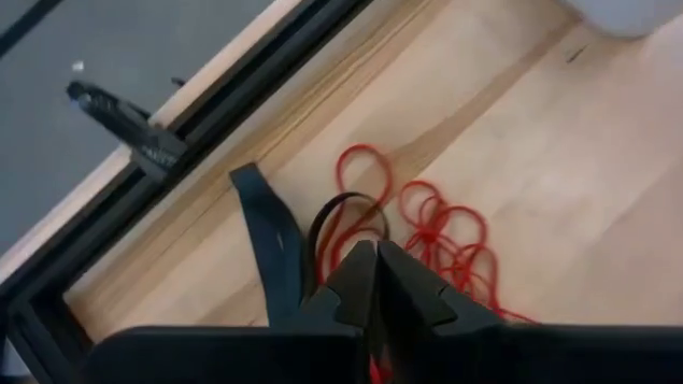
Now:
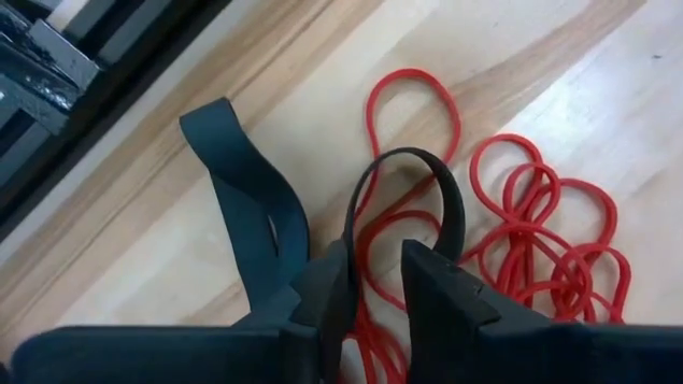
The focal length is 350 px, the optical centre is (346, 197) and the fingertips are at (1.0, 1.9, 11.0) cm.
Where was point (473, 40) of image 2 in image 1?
[398, 127]
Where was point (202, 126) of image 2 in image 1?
[242, 178]
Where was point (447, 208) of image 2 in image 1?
[385, 225]
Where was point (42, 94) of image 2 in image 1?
[152, 159]
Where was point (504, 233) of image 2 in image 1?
[420, 239]
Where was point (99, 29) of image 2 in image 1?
[187, 125]
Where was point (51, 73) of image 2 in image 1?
[159, 148]
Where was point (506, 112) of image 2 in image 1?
[418, 168]
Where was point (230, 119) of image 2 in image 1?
[258, 175]
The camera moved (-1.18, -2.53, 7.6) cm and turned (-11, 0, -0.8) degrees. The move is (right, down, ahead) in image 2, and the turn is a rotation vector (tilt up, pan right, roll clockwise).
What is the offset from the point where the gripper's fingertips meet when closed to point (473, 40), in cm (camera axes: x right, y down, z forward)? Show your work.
Match in image 1: (398, 127)
Lens distortion: small
With the camera's turn undone = (398, 127) rotated by (11, 0, 0.8) degrees = (403, 54)
Parallax in x = 403 - 473 = -70 px
Pixels from centre = 403 - 346 = 57 px
Depth = (focal length * move right - pixels from centre * move ahead) / parallax = (350 * (-1.18) - 57 * 7.6) / (-70) = (-413 - 433.2) / (-70) = -846.2 / (-70) = 12.1 cm
Right of the camera = (x - centre x) * depth / focal length = (473 - 346) * 12.1 / 350 = 4.4 cm
Down from the camera = (y - centre y) * depth / focal length = (40 - 197) * 12.1 / 350 = -5.4 cm
From the fingertips = (right, down, depth) - fingertips = (4.4, -5.4, 12.1) - (1.0, 1.9, 11.0) = (3.4, -7.3, 1.1) cm
Between the fingers? no
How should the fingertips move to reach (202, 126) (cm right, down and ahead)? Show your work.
Match in image 1: (242, 178)
Lens distortion: small
With the camera's turn undone = (242, 178) rotated by (11, 0, 0.8) degrees = (240, 108)
Parallax in x = 240 - 202 = 38 px
Pixels from centre = 240 - 346 = -106 px
Depth = (focal length * move right - pixels from centre * move ahead) / parallax = (350 * (-1.18) - (-106) * 7.6) / 38 = (-413 - (-805.6)) / 38 = 392.6 / 38 = 10.3 cm
Right of the camera = (x - centre x) * depth / focal length = (202 - 346) * 10.3 / 350 = -4.2 cm
Down from the camera = (y - centre y) * depth / focal length = (126 - 197) * 10.3 / 350 = -2.1 cm
From the fingertips = (right, down, depth) - fingertips = (-4.2, -2.1, 10.3) - (1.0, 1.9, 11.0) = (-5.2, -4.0, -0.7) cm
Between the fingers? no
